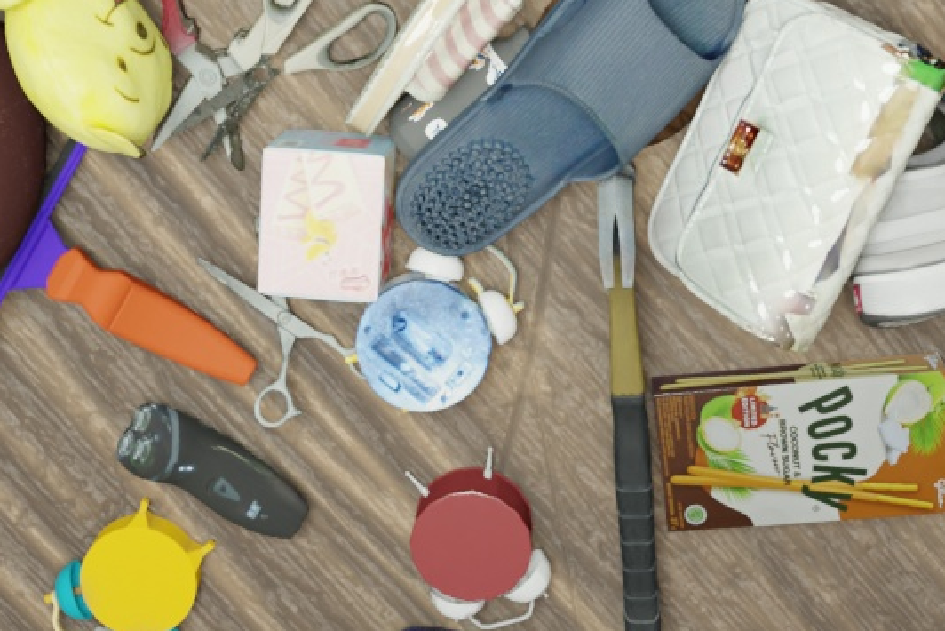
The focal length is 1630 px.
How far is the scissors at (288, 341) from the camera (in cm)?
111.1
